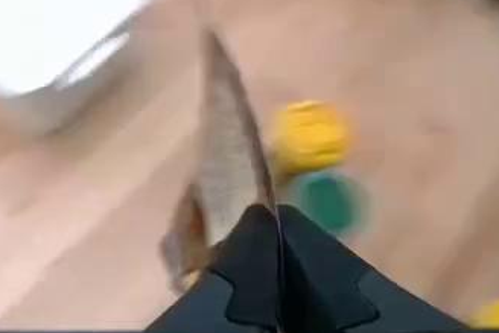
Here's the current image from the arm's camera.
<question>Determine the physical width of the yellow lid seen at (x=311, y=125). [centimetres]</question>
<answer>4.7 centimetres</answer>
